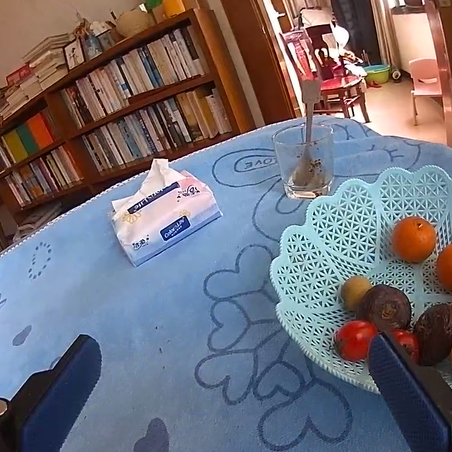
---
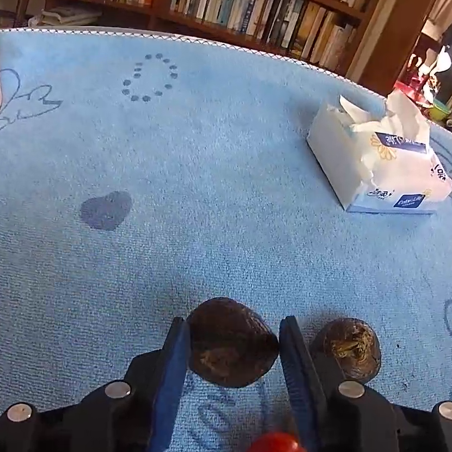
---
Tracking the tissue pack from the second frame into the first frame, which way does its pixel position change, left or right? left
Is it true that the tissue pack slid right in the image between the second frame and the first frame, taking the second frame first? no
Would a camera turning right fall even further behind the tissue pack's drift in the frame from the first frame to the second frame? no
